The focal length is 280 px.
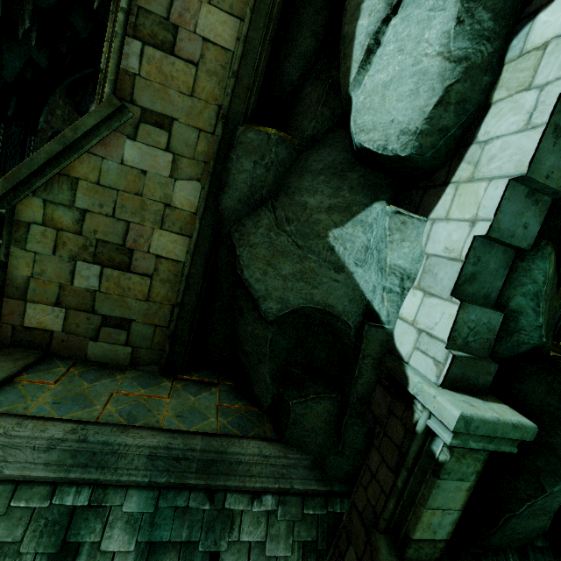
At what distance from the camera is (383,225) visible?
3738 millimetres

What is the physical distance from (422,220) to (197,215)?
3281mm

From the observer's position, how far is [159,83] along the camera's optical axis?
409cm

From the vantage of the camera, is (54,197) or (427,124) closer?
(427,124)

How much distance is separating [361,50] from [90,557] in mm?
6779

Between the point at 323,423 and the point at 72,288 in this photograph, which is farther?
the point at 72,288

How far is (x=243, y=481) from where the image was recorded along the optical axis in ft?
12.3

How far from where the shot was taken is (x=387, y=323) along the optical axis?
356cm

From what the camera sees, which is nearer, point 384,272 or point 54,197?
point 384,272

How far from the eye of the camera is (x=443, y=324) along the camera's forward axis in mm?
2855

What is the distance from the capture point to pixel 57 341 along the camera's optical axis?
4.60 m

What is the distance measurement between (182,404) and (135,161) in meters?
3.83

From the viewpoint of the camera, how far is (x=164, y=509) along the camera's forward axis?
3383mm

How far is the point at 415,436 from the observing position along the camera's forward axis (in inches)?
107

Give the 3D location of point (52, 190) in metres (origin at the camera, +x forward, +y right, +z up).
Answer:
(4.12, -3.35, 1.32)

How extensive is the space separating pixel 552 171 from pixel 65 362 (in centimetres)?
672

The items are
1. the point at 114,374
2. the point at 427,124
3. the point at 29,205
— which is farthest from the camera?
the point at 114,374

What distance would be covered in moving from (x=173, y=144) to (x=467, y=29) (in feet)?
12.7

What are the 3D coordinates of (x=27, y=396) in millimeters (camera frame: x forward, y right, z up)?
(3764, -3393, -1558)

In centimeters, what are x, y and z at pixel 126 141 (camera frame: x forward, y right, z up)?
(417, -229, 207)

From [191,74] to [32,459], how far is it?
5370 mm

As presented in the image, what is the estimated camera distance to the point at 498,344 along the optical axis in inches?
131

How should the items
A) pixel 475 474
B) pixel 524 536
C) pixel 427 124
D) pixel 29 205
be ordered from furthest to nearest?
pixel 29 205 → pixel 524 536 → pixel 427 124 → pixel 475 474
